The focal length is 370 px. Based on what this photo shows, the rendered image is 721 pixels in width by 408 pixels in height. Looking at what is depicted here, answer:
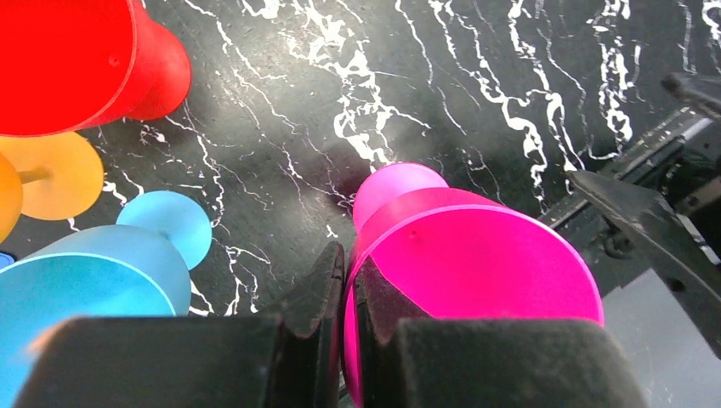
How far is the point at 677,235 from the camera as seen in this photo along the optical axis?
205mm

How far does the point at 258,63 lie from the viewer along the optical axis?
0.299 metres

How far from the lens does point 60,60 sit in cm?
20.0

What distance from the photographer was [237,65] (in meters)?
0.295

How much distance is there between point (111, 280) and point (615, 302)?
0.539 metres

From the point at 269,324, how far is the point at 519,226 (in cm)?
11.9

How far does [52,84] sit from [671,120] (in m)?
0.568

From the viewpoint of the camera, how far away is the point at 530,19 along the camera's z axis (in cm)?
34.8

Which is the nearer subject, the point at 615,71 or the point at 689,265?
the point at 689,265

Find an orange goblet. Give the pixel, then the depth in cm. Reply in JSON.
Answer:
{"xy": [59, 174], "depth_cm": 27.7}

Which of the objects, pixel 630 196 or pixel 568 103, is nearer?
pixel 630 196

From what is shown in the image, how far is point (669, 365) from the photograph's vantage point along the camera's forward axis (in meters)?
0.511

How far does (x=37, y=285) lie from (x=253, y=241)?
16.4cm

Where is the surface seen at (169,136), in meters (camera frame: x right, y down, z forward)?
(-0.148, -0.057, 0.294)

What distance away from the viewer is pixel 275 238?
33.3cm

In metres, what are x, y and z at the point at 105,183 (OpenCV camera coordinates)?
(-0.198, -0.019, 0.289)

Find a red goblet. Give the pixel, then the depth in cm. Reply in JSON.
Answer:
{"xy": [86, 59], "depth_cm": 21.6}

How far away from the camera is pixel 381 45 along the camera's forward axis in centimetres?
32.0

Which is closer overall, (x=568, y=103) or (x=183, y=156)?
(x=183, y=156)
